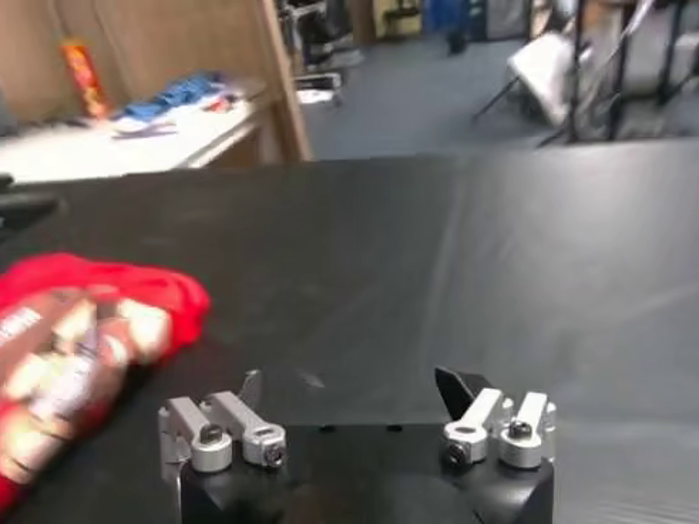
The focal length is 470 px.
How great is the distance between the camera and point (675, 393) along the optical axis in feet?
0.862

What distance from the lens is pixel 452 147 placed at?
2.926 metres

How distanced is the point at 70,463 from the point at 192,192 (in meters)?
0.440

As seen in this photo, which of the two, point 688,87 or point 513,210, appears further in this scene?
point 688,87

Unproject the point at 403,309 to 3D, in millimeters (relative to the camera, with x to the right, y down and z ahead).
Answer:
(41, 37, 363)

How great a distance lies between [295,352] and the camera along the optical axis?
1.110 feet

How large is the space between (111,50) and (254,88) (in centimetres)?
59.6

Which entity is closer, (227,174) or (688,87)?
(227,174)

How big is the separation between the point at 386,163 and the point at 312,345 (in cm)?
35.5

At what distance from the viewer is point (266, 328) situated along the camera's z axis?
14.48 inches

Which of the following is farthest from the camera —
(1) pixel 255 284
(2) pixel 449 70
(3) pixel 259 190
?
(2) pixel 449 70

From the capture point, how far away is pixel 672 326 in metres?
0.305

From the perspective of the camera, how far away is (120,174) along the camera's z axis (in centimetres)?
79.7

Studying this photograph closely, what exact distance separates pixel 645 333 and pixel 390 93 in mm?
4346

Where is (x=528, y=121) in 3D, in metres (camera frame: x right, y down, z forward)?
(1.159, -0.910, 3.105)

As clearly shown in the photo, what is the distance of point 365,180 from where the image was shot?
1.941 ft

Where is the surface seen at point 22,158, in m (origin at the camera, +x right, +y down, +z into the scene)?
(-0.770, -0.242, 1.057)

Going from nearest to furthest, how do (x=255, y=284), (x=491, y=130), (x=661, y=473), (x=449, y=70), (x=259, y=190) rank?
(x=661, y=473) → (x=255, y=284) → (x=259, y=190) → (x=491, y=130) → (x=449, y=70)

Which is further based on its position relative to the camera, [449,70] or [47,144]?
[449,70]

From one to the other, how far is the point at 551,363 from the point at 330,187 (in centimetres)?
36.8

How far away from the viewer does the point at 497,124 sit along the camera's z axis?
3149mm

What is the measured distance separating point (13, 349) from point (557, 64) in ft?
11.002

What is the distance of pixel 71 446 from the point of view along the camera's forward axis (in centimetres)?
29.1
